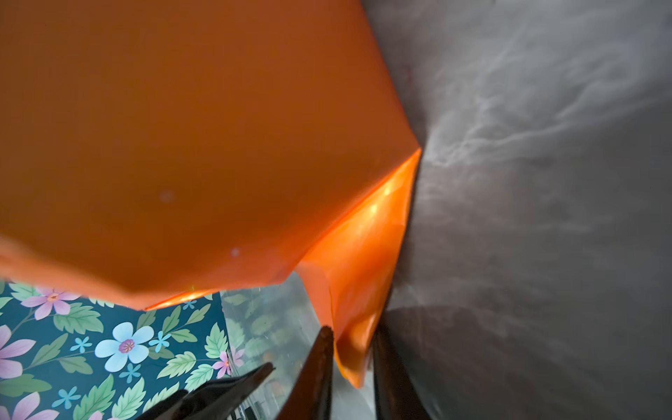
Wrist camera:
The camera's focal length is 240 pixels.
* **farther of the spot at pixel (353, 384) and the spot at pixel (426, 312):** The spot at pixel (353, 384)
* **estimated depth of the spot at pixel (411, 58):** 63 mm
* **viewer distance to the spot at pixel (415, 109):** 65 mm
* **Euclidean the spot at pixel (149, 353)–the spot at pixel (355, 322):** 707 mm
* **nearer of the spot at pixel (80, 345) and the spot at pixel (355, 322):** The spot at pixel (355, 322)
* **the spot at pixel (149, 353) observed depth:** 548 mm
